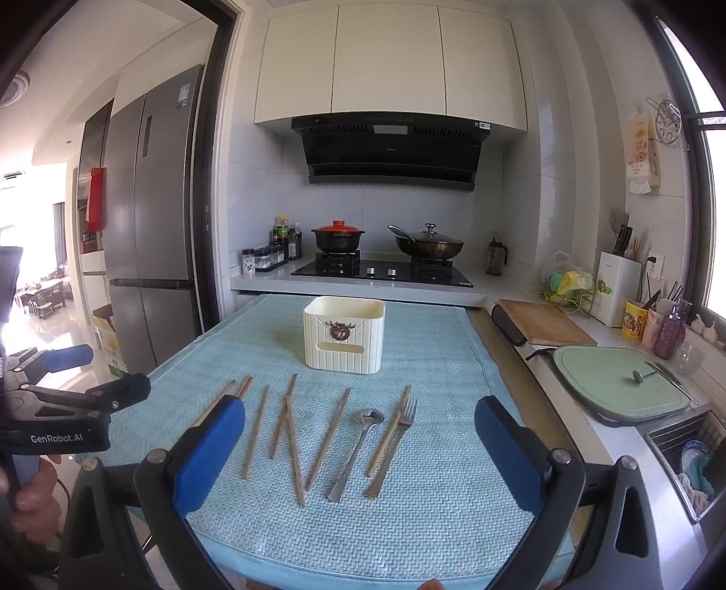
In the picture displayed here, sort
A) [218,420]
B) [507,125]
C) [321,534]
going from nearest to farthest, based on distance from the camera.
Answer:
[218,420]
[321,534]
[507,125]

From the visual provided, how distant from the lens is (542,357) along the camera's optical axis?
0.491 meters

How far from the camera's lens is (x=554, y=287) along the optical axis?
33.05 inches

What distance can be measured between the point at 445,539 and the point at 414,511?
5.6 centimetres

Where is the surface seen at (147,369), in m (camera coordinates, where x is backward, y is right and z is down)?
(-1.325, -1.293, 0.337)

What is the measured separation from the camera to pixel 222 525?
0.736ft

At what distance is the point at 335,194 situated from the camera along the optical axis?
4.762 ft

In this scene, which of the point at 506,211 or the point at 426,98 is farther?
the point at 506,211

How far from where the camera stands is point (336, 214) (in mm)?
1490

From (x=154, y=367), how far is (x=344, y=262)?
1258 mm

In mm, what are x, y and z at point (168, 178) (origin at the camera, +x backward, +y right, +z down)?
(-913, -842, -599)

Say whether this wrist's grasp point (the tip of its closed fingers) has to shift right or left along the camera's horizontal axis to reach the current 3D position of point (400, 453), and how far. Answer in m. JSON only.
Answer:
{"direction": "right", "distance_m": 0.060}

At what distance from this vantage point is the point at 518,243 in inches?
43.49

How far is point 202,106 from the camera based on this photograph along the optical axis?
2.501 feet

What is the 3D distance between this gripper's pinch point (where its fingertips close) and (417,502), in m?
0.258

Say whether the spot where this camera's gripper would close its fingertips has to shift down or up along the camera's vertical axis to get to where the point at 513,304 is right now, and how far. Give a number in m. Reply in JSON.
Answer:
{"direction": "up", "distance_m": 0.068}

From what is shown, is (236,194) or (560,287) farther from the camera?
(236,194)

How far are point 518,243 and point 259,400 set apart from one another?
121.6 centimetres

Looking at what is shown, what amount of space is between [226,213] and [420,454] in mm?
1066

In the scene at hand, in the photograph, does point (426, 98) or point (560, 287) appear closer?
point (560, 287)

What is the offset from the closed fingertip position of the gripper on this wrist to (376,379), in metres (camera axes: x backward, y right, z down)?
(-0.424, 0.036, 0.095)

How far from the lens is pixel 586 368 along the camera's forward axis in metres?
0.415

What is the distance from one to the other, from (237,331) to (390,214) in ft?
3.472

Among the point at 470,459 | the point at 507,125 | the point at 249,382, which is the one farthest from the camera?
the point at 507,125

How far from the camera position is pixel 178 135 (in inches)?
33.06

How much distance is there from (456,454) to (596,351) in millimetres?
448

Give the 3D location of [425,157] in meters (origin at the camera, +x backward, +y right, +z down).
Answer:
(-1.177, 0.325, -0.760)
